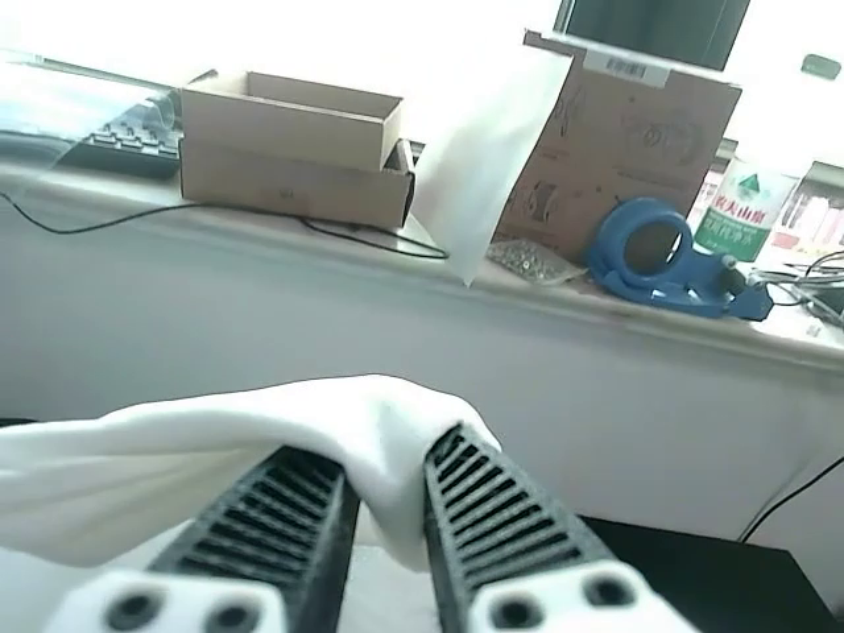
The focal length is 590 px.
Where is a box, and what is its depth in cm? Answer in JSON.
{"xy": [637, 121], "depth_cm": 50.0}
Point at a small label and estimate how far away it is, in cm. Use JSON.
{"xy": [625, 69], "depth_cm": 48.0}
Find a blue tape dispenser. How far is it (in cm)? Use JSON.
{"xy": [702, 284], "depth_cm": 55.4}
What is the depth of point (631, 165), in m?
0.52
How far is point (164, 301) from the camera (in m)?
0.54
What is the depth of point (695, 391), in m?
0.58
